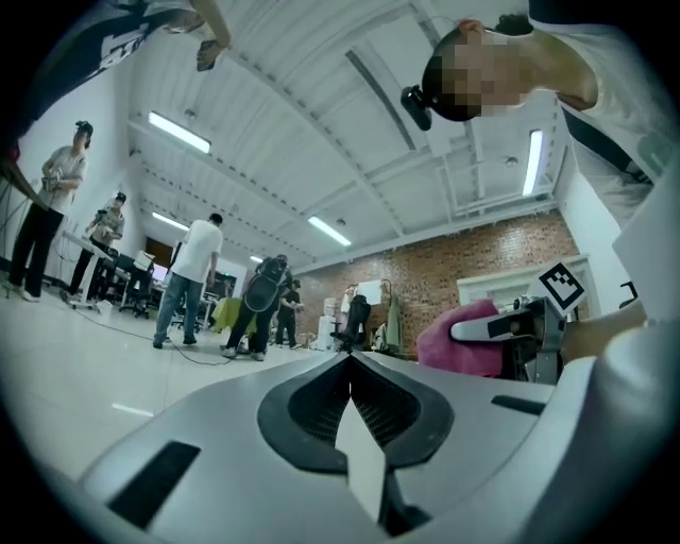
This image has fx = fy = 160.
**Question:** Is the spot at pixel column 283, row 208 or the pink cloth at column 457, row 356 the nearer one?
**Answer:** The nearer one is the pink cloth at column 457, row 356.

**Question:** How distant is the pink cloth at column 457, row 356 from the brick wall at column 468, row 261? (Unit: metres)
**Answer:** My estimate is 3.21 meters.

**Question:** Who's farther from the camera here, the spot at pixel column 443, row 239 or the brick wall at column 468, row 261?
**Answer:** Looks like the spot at pixel column 443, row 239.

